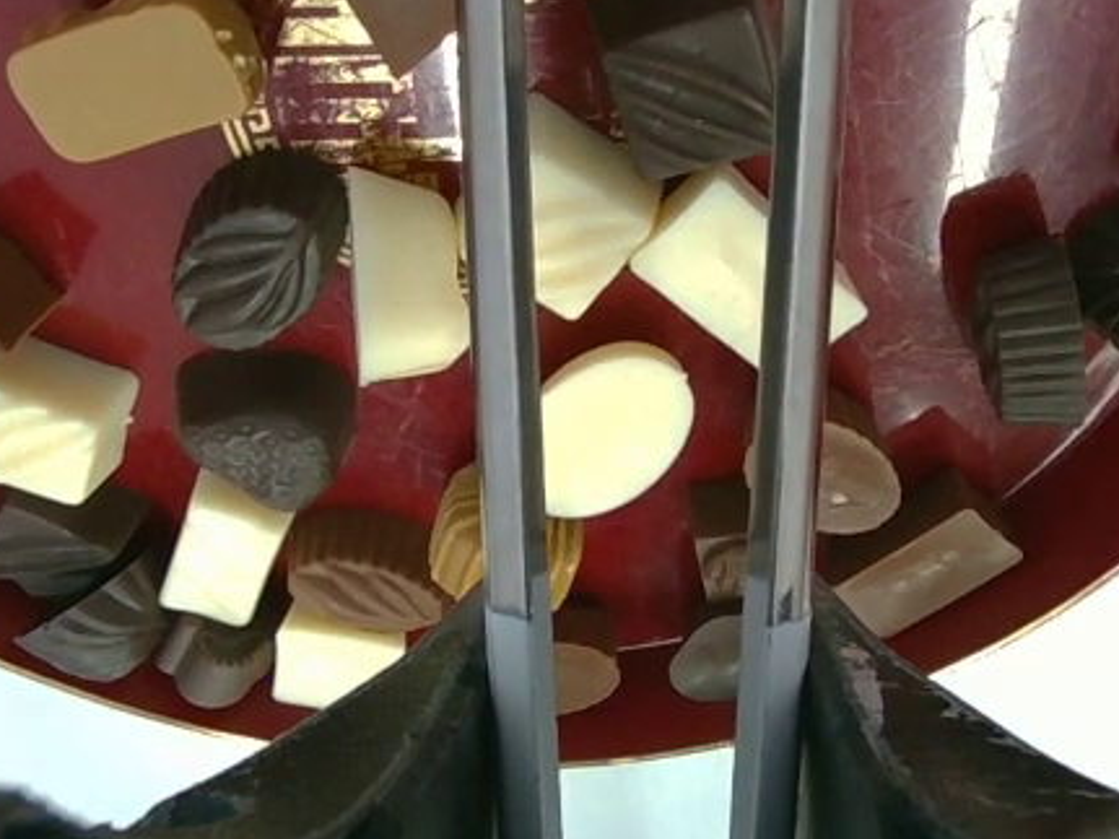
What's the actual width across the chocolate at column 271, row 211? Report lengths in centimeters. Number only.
2.2

